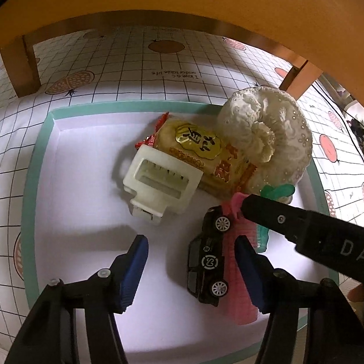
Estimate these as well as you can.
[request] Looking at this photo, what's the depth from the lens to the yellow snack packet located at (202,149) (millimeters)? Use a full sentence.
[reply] From the lens, the yellow snack packet located at (202,149) is about 145mm away.
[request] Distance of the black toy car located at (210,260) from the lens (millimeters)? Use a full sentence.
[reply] Along the camera's viewing axis, the black toy car located at (210,260) is 106mm out.
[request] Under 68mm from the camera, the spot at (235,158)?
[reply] No.
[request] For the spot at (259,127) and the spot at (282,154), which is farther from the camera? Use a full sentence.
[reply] Between the spot at (259,127) and the spot at (282,154), the more distant from the lens is the spot at (259,127).
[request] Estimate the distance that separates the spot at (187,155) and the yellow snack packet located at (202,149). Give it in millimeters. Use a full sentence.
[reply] Going straight from the spot at (187,155) to the yellow snack packet located at (202,149) covers 14mm.
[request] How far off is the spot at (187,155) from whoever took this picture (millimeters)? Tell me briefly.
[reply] The spot at (187,155) appears at a camera distance of 142mm.
